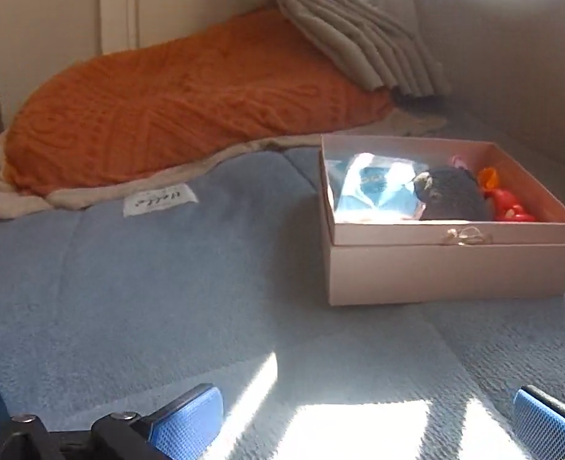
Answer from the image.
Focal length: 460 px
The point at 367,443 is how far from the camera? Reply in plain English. 8.8in or so.
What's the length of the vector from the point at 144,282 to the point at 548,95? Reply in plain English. 22.7in or so.
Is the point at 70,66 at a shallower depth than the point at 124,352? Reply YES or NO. NO
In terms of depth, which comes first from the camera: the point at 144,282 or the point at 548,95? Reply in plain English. The point at 144,282 is the nearer one.
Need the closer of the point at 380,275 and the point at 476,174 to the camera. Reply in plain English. The point at 380,275 is closer to the camera.
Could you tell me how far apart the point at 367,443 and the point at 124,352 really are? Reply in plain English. Around 6.8in, point to point.
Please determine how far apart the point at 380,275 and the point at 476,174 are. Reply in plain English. approx 9.2in
